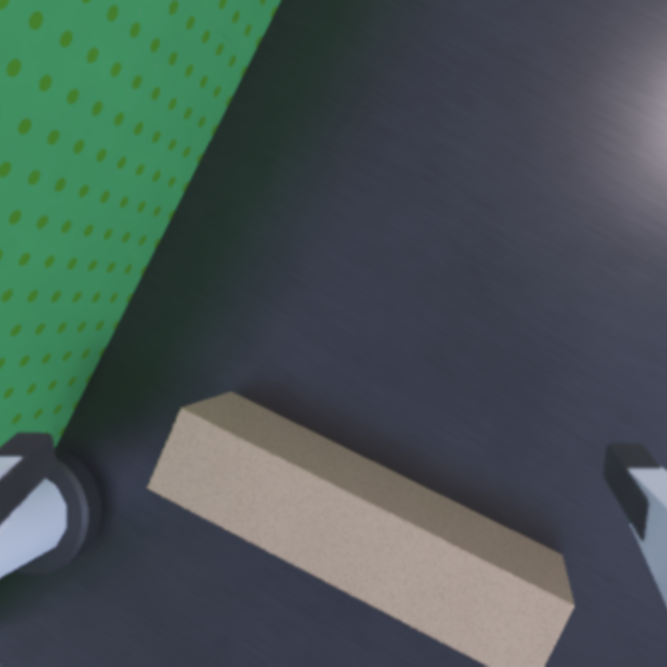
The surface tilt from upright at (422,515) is 0°.
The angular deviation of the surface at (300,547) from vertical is 90°.
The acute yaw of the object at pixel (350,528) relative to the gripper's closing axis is 23°.
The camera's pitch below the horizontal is 77°.
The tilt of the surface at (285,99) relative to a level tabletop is 0°.
